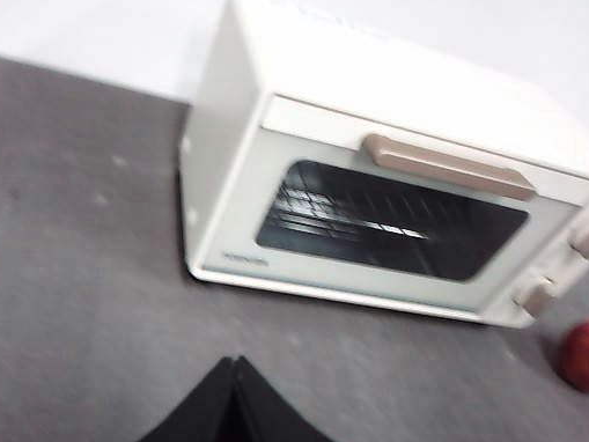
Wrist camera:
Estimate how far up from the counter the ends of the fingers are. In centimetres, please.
22.4 centimeters.
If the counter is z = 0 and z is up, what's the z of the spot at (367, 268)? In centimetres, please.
6.5 centimeters.
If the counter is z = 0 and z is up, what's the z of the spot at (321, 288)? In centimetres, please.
3.3 centimeters.
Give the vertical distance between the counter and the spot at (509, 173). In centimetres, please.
19.1 centimeters.
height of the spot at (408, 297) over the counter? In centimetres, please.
4.0 centimeters.
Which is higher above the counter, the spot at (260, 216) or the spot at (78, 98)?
The spot at (260, 216).
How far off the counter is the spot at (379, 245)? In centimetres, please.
9.0 centimeters.
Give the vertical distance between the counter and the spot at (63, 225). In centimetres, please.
0.0 centimeters.
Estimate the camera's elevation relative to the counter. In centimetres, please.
32.3 centimeters.
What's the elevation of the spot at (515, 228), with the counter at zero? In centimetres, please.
14.0 centimeters.
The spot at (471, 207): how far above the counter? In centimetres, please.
14.8 centimeters.
